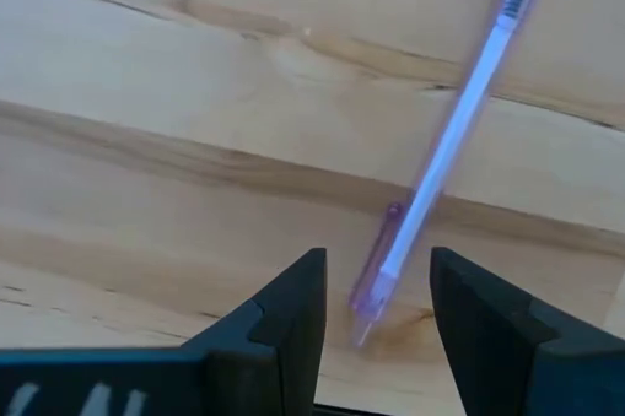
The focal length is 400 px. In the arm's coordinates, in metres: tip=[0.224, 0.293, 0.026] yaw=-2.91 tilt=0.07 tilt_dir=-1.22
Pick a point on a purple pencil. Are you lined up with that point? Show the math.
Purple pencil: pixel (437, 169)
Where the gripper would land: (376, 219)
Offset right in the picture ≈ 0.021 m
Offset up in the picture ≈ 0.019 m
Picture right, in the arm's axes = (cos(yaw), sin(yaw)) = (cos(-2.91), sin(-2.91)) = (-0.973, -0.230)
Picture up, in the arm's axes = (-sin(yaw), cos(yaw)) = (0.230, -0.973)
Move = offset right · picture right + offset up · picture up = 0.021 · (-0.973, -0.230) + 0.019 · (0.230, -0.973) = (-0.016, -0.023) m
Target = tip + move = (0.224, 0.293) + (-0.016, -0.023) = (0.208, 0.270) m
Distance to move = √((-0.016)² + (-0.023)²) = 0.028 m
Lined up (within 0.02 m)? 0.028 ≥ 0.02, so no
